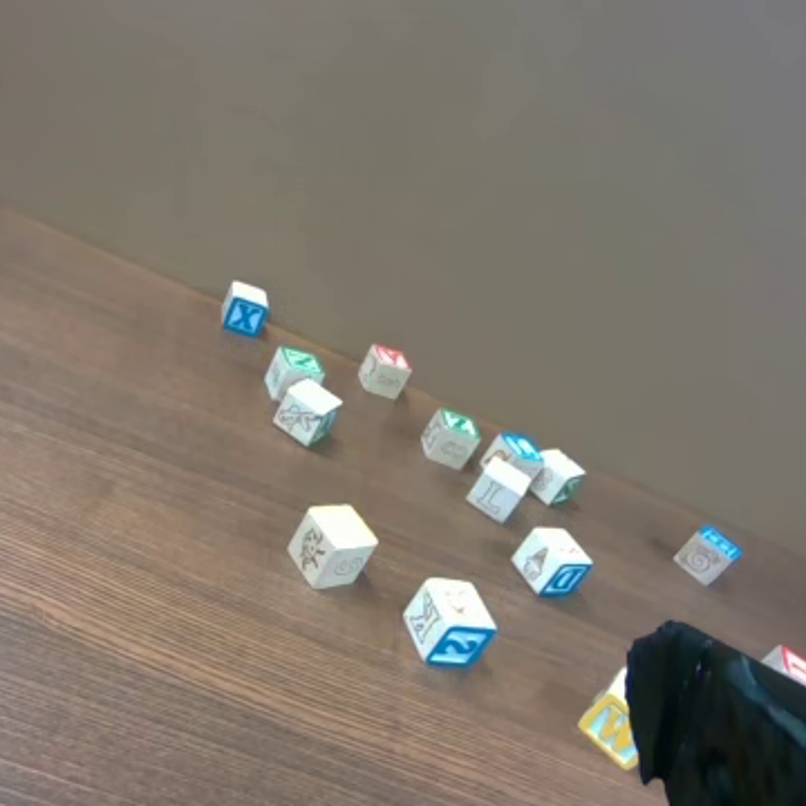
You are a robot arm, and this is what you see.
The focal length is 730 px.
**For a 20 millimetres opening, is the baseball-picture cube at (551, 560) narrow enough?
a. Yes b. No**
b.

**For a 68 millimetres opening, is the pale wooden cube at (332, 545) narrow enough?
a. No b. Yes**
b.

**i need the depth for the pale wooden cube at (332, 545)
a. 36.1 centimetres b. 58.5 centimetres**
a.

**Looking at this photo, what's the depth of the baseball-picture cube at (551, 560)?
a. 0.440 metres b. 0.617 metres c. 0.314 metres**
a.

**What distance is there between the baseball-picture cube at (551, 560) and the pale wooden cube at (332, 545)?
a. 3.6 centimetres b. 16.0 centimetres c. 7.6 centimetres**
b.

